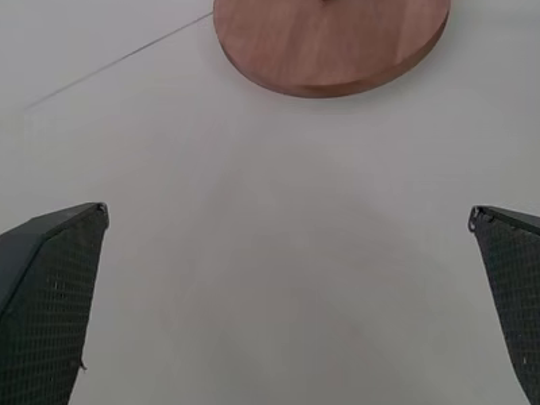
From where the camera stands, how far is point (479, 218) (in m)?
0.104

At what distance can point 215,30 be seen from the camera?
301 mm

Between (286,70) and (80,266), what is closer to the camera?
(80,266)

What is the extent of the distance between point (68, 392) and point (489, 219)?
7.8 cm

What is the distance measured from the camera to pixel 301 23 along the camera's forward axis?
293 mm

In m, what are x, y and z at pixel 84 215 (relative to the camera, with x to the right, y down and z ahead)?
(-0.032, 0.002, 0.091)

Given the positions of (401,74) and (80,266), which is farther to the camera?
(401,74)

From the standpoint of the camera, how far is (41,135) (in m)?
0.298

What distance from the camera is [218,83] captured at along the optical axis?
29.7 cm

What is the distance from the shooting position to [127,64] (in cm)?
31.5

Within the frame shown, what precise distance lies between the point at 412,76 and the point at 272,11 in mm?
89

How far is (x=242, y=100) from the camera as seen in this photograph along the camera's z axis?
289 mm

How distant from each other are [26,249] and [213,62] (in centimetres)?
25.0

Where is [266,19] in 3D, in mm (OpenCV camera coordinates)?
(-2, -105, 299)

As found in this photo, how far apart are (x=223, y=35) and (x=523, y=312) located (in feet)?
0.810

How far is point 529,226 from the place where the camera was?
8.8 centimetres

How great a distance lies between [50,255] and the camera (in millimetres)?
74

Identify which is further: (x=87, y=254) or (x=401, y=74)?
(x=401, y=74)

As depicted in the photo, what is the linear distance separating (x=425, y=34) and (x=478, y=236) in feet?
0.645

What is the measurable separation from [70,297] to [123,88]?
24.6cm

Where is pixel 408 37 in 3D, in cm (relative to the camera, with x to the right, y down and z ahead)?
(7.1, -8.6, 27.5)
